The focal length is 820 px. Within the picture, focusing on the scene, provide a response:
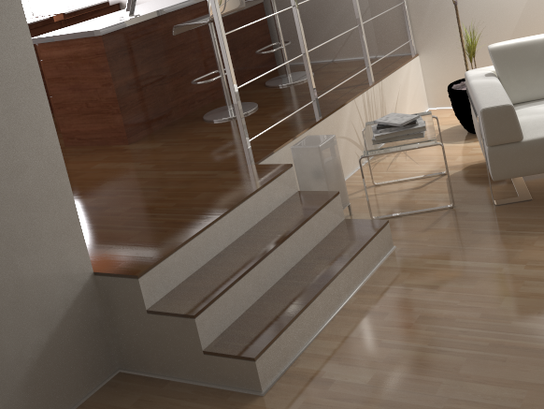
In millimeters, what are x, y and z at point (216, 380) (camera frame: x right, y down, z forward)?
(-212, 667, 3425)

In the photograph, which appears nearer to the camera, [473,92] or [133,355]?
[133,355]

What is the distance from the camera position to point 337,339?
354 cm

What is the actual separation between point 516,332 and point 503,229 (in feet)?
3.06

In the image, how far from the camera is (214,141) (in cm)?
509

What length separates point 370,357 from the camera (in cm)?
336

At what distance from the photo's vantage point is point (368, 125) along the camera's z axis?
15.9 ft

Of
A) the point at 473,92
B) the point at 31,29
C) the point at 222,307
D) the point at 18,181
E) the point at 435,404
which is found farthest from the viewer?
the point at 31,29

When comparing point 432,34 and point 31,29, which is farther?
point 31,29

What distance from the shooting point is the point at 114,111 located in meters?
5.45

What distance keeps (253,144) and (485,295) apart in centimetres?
177

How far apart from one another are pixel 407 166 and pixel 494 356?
7.35 ft

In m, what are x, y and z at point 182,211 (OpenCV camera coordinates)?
(-0.43, 0.02, 4.04)

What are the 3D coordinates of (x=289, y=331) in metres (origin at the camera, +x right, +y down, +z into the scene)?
(0.07, 0.49, 3.45)

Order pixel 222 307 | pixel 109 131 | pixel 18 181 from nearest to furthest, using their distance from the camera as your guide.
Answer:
pixel 18 181 < pixel 222 307 < pixel 109 131

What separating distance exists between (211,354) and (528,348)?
3.94 ft

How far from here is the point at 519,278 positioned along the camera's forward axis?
3635 mm

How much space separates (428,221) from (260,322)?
4.30ft

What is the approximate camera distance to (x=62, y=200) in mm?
3426

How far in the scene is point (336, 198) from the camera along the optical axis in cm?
423

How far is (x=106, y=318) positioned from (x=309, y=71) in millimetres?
2027

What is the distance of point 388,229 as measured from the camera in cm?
415
